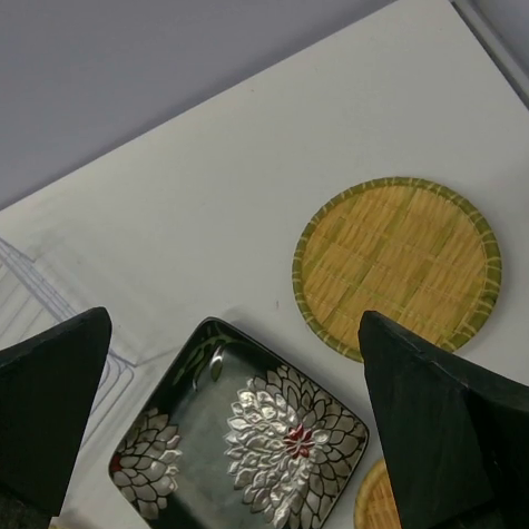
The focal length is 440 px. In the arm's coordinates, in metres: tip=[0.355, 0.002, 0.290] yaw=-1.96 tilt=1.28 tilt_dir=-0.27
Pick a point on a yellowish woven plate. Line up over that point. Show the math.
Yellowish woven plate: pixel (399, 247)
Going straight down, the gripper lands at: (366, 393)
Gap right in the image ≈ 0.043 m
Gap up in the image ≈ 0.126 m
Image right, in the arm's axes = (cos(yaw), sin(yaw)) = (cos(-1.96), sin(-1.96)) = (-0.379, -0.925)
Image up, in the arm's axes = (-sin(yaw), cos(yaw)) = (0.925, -0.379)
Move = gap right × image right + gap up × image up = 0.043 × (-0.379, -0.925) + 0.126 × (0.925, -0.379) = (0.100, -0.088) m
Target = tip + move = (0.355, 0.002) + (0.100, -0.088) = (0.455, -0.086) m
Distance to move = √(0.100² + (-0.088)²) = 0.133 m
Already lined up (within 0.02 m)? 0.133 ≥ 0.02, so no
